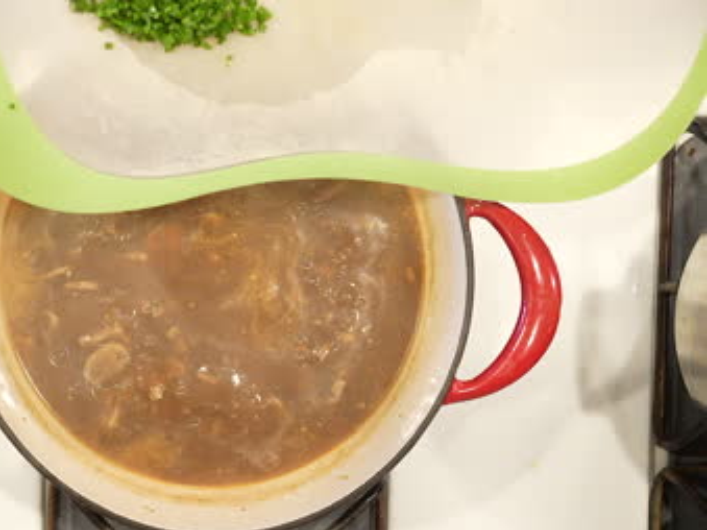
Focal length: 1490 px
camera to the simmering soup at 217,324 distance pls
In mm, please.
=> Approximately 795 mm.
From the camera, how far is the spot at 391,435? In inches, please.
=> Maybe 30.8 in.
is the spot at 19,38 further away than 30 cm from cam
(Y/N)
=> Y
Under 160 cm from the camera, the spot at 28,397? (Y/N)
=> Y
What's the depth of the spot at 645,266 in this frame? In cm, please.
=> That's 87.7 cm.
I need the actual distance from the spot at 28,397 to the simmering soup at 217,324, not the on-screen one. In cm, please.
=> Close to 10.8 cm.
